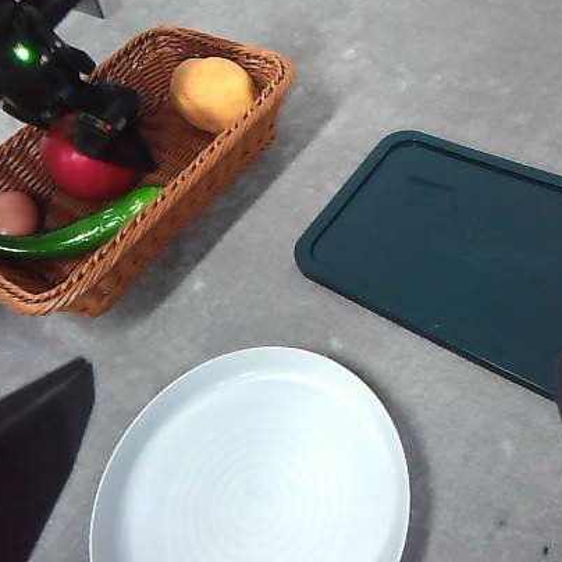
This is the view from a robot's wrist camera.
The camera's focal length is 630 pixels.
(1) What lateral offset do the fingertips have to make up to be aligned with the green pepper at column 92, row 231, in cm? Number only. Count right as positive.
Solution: -18.0
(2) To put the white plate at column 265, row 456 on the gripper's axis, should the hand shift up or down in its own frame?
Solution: down
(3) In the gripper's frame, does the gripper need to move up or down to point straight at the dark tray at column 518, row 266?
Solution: down
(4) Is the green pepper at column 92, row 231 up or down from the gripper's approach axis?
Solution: down
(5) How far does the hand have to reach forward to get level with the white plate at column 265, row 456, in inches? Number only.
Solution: 7.9
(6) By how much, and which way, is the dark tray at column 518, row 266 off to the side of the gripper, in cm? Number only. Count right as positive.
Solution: 13.2
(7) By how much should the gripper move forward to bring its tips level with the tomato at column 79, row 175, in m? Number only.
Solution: 0.384
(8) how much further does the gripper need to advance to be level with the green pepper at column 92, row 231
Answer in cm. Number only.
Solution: 35.0
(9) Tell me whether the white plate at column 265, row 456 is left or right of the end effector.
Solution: left
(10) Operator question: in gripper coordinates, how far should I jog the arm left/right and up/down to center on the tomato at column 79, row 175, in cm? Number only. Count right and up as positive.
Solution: (-19.7, -7.4)
